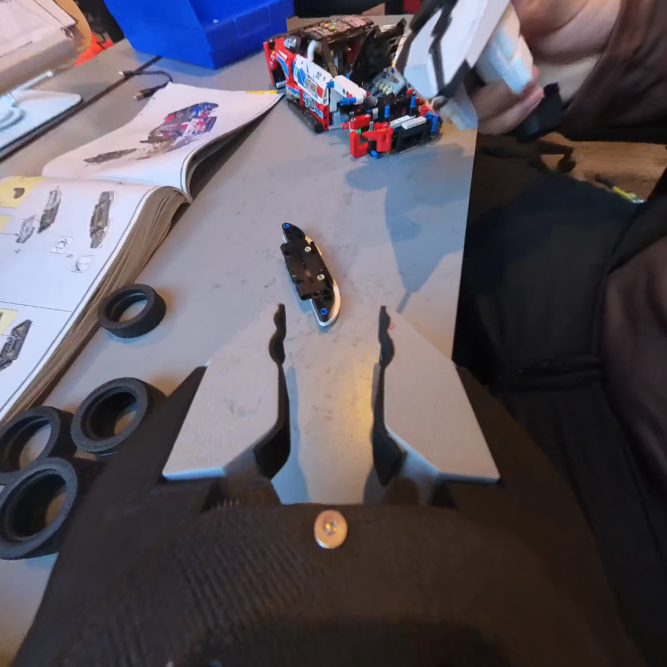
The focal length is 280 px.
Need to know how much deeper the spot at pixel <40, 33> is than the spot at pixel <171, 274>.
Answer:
13.2 centimeters
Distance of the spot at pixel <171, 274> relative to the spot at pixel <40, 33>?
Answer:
44.7 centimeters
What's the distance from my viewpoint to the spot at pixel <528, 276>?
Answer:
29.6 centimeters
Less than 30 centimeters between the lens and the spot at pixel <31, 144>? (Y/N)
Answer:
N
